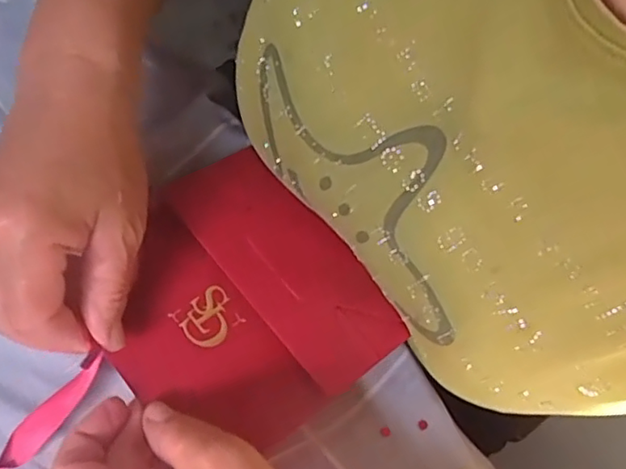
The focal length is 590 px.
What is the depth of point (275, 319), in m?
0.296
